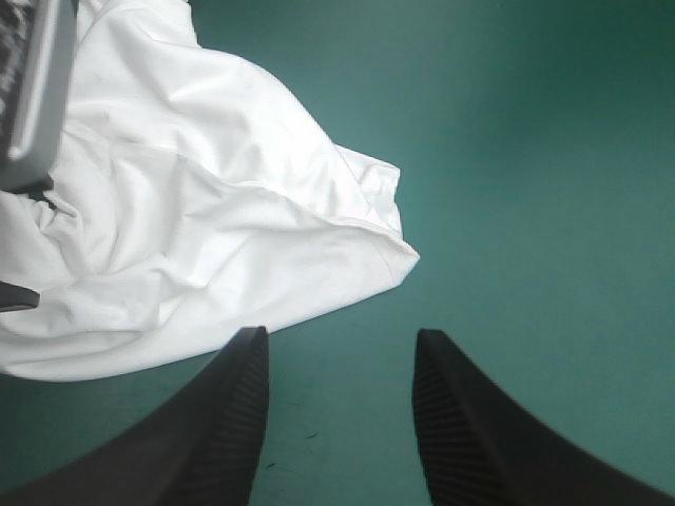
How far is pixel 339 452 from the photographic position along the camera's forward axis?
36.5cm

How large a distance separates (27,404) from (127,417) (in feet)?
0.20

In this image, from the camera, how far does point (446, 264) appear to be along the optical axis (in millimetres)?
412

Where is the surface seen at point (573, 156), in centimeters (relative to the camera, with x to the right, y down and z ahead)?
(20.7, -6.3, 46.0)

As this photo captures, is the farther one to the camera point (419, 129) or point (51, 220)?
point (419, 129)

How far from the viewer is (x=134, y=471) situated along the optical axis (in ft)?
0.21

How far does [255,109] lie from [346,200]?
96 mm

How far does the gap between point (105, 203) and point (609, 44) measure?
1.521ft

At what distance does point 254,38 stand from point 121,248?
196 mm

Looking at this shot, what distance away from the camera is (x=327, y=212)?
39.6cm

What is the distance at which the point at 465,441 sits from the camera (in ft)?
0.27

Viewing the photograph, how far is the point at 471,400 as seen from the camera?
0.09 metres

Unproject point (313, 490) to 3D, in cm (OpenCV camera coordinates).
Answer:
(-1.5, 17.8, 35.6)

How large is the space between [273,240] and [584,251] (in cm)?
26.1

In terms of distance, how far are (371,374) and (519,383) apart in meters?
0.12

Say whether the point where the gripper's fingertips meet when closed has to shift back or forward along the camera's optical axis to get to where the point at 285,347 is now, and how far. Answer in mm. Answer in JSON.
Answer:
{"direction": "forward", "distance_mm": 251}

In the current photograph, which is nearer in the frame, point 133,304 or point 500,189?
point 133,304

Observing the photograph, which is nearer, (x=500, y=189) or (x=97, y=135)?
(x=97, y=135)

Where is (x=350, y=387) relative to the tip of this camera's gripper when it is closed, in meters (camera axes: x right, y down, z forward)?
(0.009, 0.082, 0.254)

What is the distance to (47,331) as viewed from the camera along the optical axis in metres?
0.32

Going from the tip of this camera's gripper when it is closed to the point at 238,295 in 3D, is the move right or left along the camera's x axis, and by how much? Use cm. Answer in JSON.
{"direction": "left", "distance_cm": 7.1}

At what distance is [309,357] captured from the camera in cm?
37.5

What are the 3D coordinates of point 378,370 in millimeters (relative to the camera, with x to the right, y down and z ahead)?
(30, 104, 383)

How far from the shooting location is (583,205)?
451 mm

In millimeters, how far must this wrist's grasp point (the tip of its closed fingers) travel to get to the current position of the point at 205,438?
52
